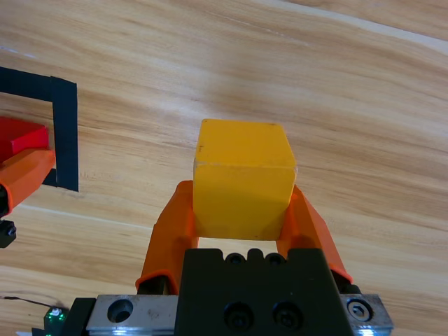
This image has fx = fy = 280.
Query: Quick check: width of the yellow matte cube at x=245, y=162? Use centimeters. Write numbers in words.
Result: Four centimetres.
